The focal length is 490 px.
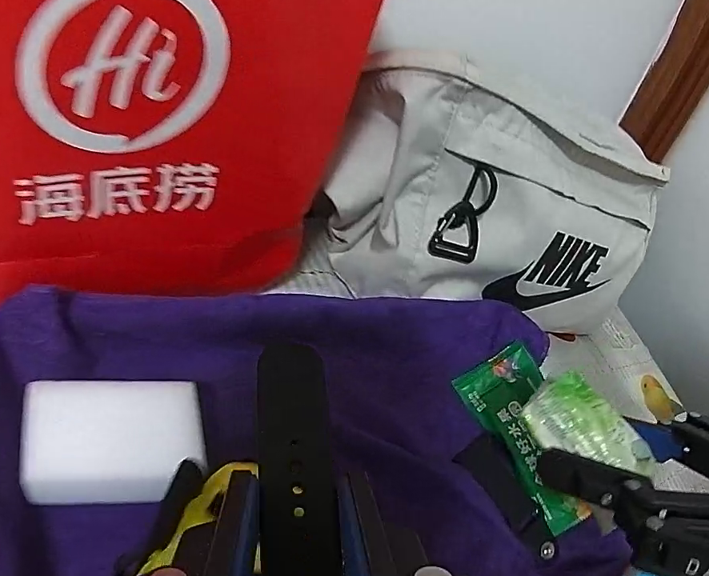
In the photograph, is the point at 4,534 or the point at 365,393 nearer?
the point at 4,534

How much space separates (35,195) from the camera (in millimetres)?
187

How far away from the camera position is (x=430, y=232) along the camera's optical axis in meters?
0.309

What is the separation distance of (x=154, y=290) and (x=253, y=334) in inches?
2.43

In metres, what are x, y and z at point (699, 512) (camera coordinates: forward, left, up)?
(0.140, -0.137, -0.078)

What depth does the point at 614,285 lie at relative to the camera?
40.6 cm

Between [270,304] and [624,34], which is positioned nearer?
[270,304]

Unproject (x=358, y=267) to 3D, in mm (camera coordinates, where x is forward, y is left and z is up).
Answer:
(339, -3, 14)

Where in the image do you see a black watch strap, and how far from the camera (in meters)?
(301,526), 0.110 meters

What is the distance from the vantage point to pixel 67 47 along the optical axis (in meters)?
0.150

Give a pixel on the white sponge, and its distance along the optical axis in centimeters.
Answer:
(110, 438), 18.1 centimeters

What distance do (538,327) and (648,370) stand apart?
22.3 centimetres

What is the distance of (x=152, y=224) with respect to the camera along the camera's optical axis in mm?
232

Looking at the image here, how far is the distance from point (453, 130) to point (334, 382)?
0.552 ft

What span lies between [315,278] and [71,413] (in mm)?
205

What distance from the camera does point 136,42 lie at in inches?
6.42

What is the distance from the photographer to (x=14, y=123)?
15.9 cm

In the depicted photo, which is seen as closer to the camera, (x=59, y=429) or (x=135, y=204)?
(x=59, y=429)

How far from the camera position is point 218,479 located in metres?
0.194
